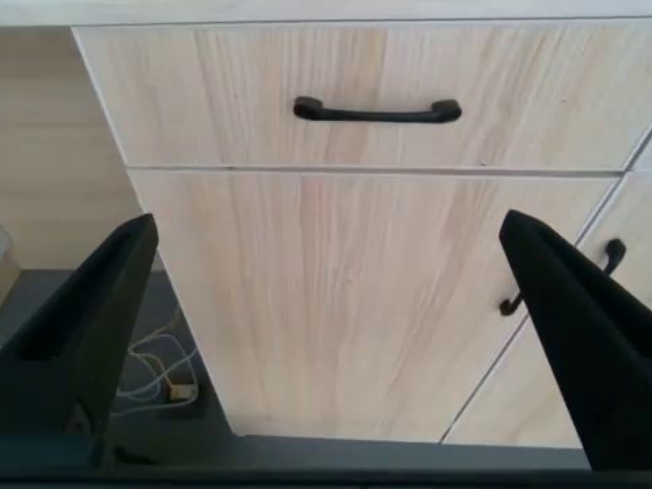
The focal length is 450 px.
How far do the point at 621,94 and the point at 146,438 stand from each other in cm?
101.7

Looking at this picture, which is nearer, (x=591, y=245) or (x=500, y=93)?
(x=500, y=93)

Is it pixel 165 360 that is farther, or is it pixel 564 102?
pixel 165 360

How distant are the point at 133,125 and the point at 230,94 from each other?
3.51 inches

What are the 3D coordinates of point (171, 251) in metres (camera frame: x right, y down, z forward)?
(-0.170, 0.008, 0.481)

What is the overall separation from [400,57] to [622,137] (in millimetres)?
212

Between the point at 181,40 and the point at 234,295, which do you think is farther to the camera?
the point at 234,295

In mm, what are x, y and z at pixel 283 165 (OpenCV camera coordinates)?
(-39, -71, 398)

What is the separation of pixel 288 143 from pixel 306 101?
46mm

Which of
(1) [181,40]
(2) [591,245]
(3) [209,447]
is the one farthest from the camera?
(3) [209,447]

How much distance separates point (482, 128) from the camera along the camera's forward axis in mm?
382

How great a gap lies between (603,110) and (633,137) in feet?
0.15

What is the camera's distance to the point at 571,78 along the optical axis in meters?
0.35

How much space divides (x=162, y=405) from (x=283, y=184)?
0.79m

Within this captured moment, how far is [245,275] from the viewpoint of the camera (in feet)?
1.68

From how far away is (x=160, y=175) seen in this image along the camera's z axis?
15.80 inches

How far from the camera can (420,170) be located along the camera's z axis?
1.345 feet

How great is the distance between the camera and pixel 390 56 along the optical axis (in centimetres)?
33.2

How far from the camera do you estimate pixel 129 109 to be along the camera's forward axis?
352mm

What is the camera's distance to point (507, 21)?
1.045 feet

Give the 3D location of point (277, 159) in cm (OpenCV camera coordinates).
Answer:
(-4.3, -7.5, 39.4)

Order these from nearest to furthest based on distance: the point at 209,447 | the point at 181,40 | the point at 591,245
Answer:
the point at 181,40 → the point at 591,245 → the point at 209,447

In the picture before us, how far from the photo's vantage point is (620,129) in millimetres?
387
